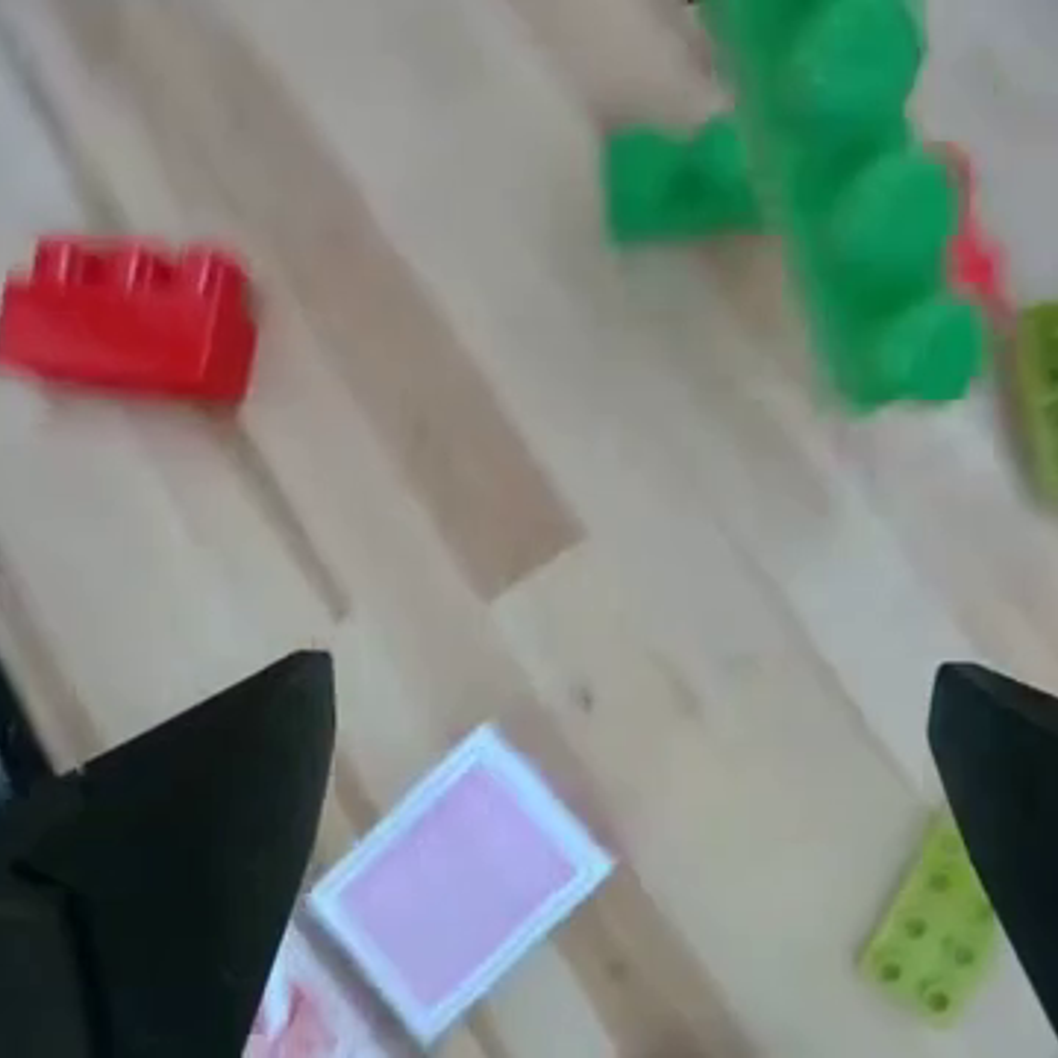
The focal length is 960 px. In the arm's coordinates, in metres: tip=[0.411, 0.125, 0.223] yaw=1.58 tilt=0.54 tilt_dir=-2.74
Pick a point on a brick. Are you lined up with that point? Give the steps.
Brick: pixel (841, 204)
Spot straight below the gripper: (729, 676)
Error right in the picture ≈ 0.032 m
Error up in the picture ≈ 0.099 m
Picture right, in the arm's axes = (cos(yaw), sin(yaw)) = (cos(1.58), sin(1.58)) = (-0.009, 1.000)
Picture up, in the arm's axes = (-sin(yaw), cos(yaw)) = (-1.000, -0.009)
Move = error right × picture right + error up × picture up = 0.032 × (-0.009, 1.000) + 0.099 × (-1.000, -0.009) = (-0.099, 0.031) m
New position = tip + move = (0.411, 0.125) + (-0.099, 0.031) = (0.312, 0.156) m
Length of the move = √((-0.099)² + 0.031²) = 0.104 m
Lined up (within 0.02 m)? 0.104 ≥ 0.02, so no
